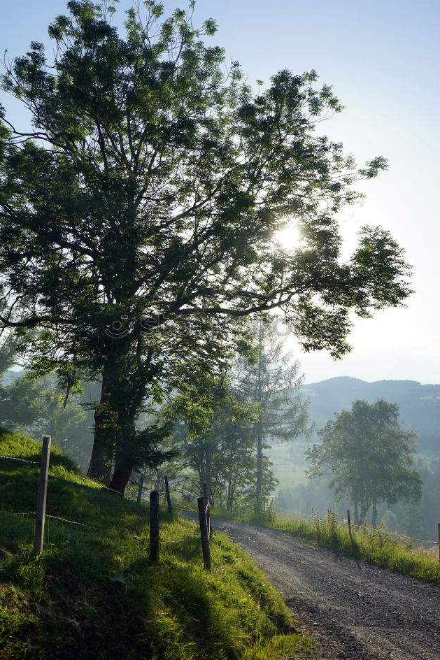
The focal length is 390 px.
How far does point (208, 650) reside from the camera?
5788mm

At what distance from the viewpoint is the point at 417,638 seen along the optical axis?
749 centimetres

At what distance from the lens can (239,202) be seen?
1305 cm

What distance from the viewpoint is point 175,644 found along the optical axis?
5342mm

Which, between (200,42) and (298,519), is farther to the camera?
(298,519)

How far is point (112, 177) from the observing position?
13.4m

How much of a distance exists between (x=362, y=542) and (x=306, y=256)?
37.5 feet

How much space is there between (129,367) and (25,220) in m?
6.04

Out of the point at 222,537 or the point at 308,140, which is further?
the point at 308,140

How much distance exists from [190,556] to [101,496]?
4.54 meters

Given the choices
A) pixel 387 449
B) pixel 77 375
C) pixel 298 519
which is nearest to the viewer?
pixel 77 375

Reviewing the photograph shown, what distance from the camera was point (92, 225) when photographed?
1378 cm

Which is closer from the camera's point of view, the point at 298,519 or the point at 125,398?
the point at 125,398

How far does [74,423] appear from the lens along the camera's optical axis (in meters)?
67.4

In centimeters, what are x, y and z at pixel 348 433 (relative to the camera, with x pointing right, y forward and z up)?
(1743, 5309, -1403)

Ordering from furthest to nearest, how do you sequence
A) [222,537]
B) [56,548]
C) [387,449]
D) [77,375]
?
1. [387,449]
2. [77,375]
3. [222,537]
4. [56,548]

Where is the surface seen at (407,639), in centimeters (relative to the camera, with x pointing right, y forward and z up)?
(356, 742, -588)

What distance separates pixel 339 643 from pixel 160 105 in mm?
16640

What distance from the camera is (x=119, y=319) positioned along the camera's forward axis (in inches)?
480

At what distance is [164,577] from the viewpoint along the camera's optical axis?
6.67 meters

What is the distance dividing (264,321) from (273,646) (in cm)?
1384

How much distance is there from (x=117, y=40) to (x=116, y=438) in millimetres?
14494

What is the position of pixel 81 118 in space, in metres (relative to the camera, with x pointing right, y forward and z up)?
(-5.80, 16.43, 8.87)
